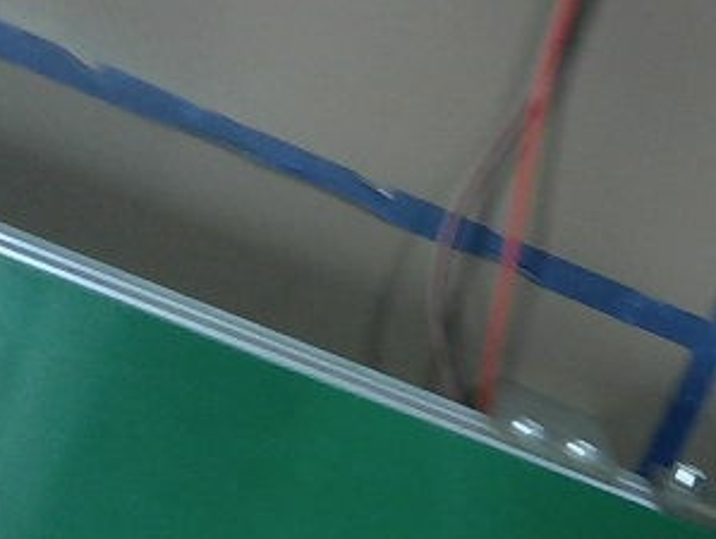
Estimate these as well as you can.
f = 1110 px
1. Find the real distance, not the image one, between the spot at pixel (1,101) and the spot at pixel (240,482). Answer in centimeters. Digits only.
14.1
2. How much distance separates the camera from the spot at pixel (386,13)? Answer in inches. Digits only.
12.8
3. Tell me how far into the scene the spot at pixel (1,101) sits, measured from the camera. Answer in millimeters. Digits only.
340
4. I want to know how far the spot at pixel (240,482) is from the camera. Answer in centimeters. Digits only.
27.0
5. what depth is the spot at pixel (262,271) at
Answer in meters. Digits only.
0.336
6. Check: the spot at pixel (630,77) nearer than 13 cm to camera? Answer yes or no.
No
